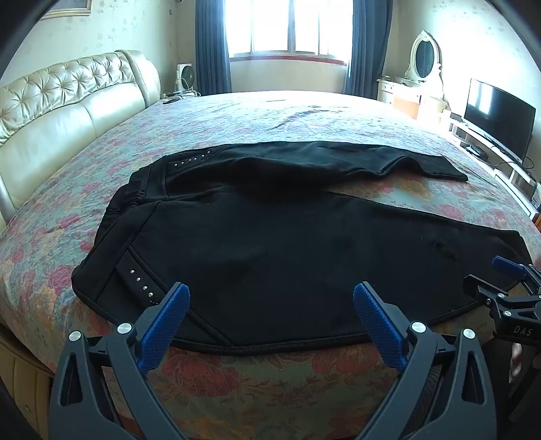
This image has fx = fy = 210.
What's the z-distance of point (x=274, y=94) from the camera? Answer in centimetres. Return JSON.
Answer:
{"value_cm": 113.9}
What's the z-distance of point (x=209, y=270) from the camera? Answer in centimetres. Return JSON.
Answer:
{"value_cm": 20.4}
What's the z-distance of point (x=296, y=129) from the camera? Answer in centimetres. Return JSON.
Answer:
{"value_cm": 55.2}
